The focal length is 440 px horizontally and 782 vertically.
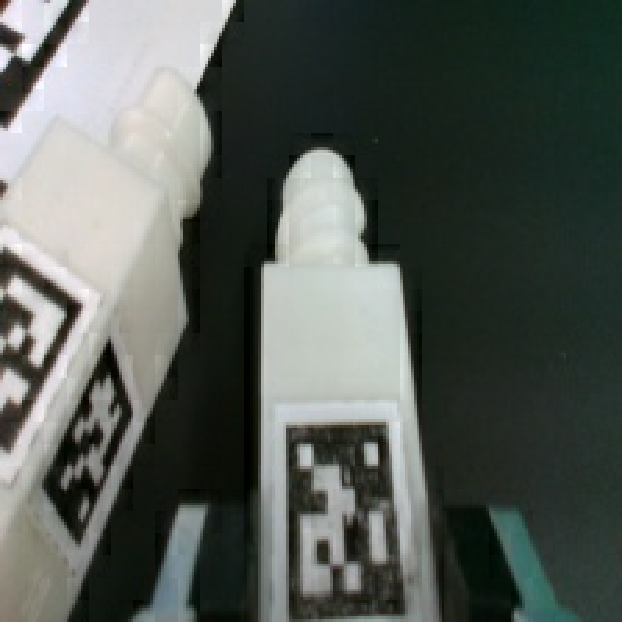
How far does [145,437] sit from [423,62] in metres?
0.127

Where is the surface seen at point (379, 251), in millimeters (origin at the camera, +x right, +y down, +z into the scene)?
(20, -10, 138)

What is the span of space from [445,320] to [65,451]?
0.328 ft

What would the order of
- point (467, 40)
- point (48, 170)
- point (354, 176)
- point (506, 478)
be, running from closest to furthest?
point (48, 170) → point (506, 478) → point (354, 176) → point (467, 40)

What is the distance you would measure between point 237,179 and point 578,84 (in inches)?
5.41

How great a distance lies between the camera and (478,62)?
0.571 ft

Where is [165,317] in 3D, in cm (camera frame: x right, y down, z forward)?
(-3.7, 0.2, 10.9)

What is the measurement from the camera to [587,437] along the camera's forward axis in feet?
0.405

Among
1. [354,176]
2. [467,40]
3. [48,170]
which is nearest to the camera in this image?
[48,170]

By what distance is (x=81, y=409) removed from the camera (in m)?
0.085

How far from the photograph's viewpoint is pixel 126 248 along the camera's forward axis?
0.092 m

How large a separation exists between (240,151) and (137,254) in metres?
0.060

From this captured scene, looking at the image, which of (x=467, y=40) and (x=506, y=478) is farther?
(x=467, y=40)

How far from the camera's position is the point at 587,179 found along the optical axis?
15.8 cm

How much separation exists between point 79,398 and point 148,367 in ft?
0.076

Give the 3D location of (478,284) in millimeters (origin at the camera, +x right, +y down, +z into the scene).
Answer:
(51, -4, 137)

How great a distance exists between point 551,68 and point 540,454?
0.102 metres

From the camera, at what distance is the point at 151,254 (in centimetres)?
9.6

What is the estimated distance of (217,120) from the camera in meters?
0.150

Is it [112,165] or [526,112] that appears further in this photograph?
[526,112]

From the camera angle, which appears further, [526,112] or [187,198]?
[526,112]

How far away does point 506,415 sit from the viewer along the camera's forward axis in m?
0.123

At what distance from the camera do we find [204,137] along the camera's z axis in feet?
0.399
